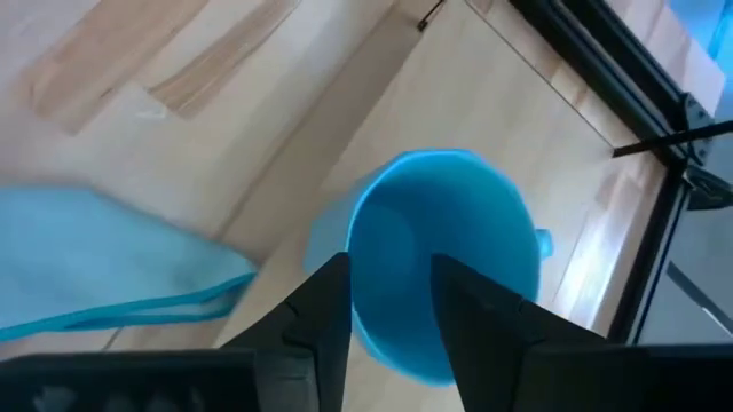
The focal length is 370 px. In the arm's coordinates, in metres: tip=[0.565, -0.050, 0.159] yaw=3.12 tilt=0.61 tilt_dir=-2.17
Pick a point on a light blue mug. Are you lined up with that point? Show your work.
Light blue mug: at (433, 205)
Where the gripper would land if lowered straight down: (296, 262)
Error right in the picture ≈ 0.050 m
Error up in the picture ≈ 0.029 m
Picture right, in the arm's axes = (cos(yaw), sin(yaw)) = (cos(3.12), sin(3.12)) = (-1.000, 0.022)
Picture up, in the arm's axes = (-sin(yaw), cos(yaw)) = (-0.022, -1.000)
Move = error right * picture right + error up * picture up = 0.050 * (-1.000, 0.022) + 0.029 * (-0.022, -1.000) = (-0.051, -0.028) m
New position = tip + move = (0.565, -0.050) + (-0.051, -0.028) = (0.514, -0.078) m
Distance to move = sqrt((-0.051)^2 + (-0.028)^2) = 0.058 m
Lined up (within 0.02 m)? 0.058 >= 0.02, so no
